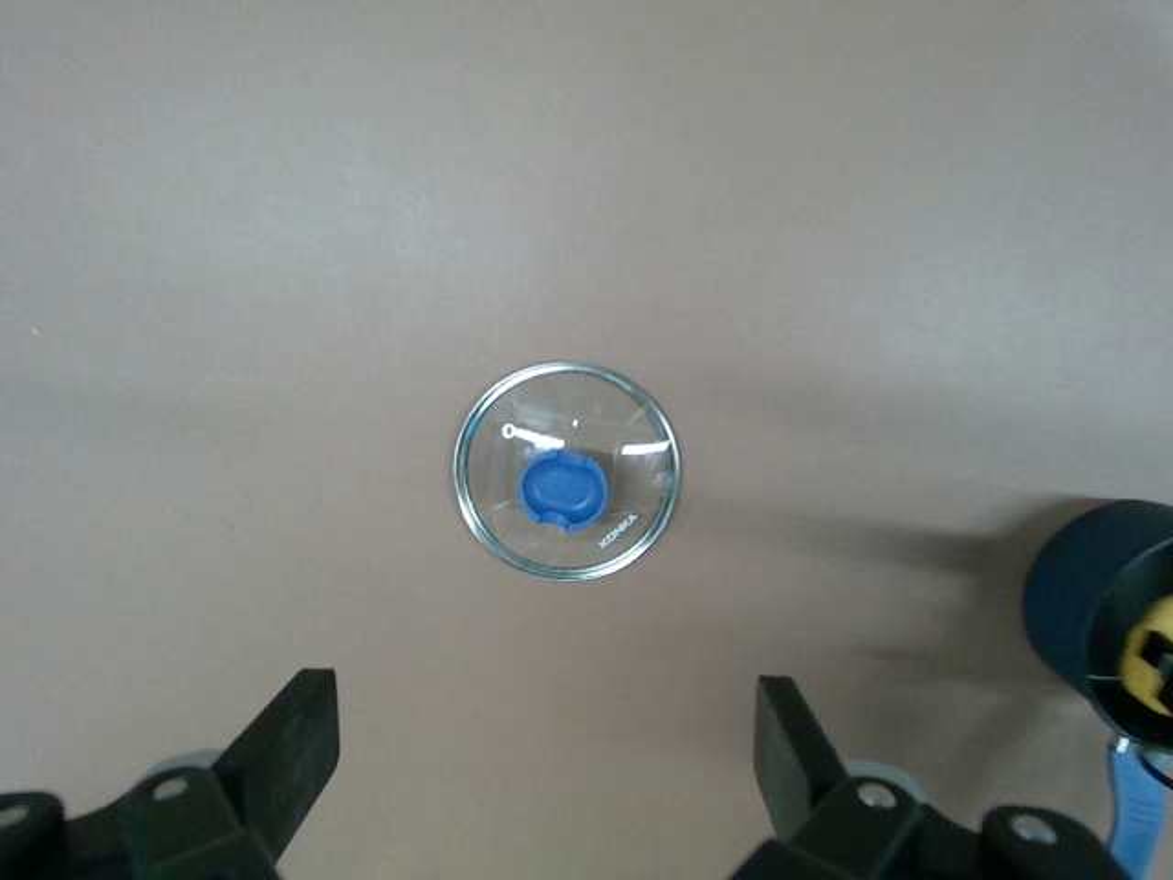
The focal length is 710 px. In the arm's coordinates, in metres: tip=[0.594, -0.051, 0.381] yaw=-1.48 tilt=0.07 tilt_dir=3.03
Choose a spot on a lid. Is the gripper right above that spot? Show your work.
Lid: pixel (567, 472)
Where the gripper would land: (584, 462)
Offset right in the picture: about -0.012 m
Offset up in the picture: about -0.006 m
Picture right, in the arm's axes = (cos(yaw), sin(yaw)) = (cos(-1.48), sin(-1.48)) = (0.091, -0.996)
Picture up, in the arm's axes = (-sin(yaw), cos(yaw)) = (0.996, 0.091)
Move = offset right * picture right + offset up * picture up = -0.012 * (0.091, -0.996) + (-0.006) * (0.996, 0.091) = (-0.007, 0.011) m
Goal = tip + move = (0.594, -0.051) + (-0.007, 0.011) = (0.587, -0.040) m
Distance to move = sqrt((-0.007)^2 + 0.011^2) = 0.013 m
Lined up (within 0.02 m)? 0.013 < 0.02, so yes
